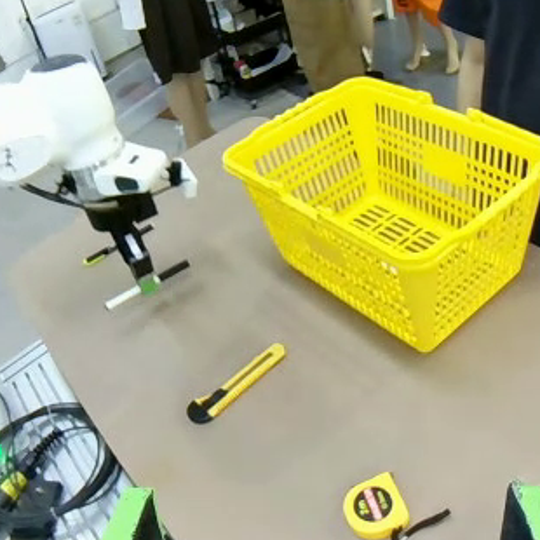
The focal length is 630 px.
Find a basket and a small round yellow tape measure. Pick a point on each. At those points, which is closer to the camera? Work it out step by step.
Basket: pixel (398, 199), depth ≈ 93.0 cm
Small round yellow tape measure: pixel (373, 509), depth ≈ 60.0 cm
Compare the depths: 60.0 < 93.0
Closer to the camera: small round yellow tape measure
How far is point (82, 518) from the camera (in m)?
0.831
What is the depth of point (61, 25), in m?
3.684
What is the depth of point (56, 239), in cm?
107.2
